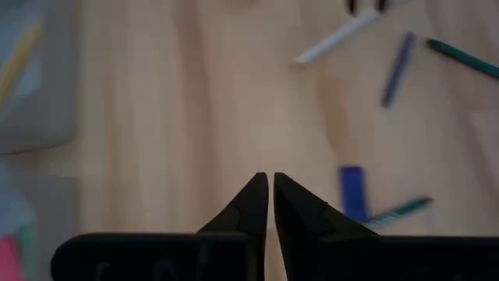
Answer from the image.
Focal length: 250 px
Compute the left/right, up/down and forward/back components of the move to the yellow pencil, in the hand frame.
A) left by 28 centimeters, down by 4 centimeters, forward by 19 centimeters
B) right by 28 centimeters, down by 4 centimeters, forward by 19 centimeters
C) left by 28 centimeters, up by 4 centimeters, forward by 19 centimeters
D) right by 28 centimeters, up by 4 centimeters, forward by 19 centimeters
C
